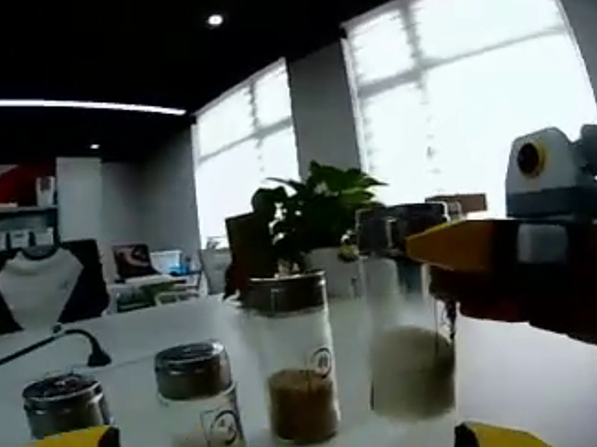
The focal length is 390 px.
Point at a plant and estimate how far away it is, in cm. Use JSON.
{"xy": [308, 213], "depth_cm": 100.0}
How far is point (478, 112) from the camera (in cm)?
210.2
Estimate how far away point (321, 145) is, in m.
2.981
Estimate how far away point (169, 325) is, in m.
0.822
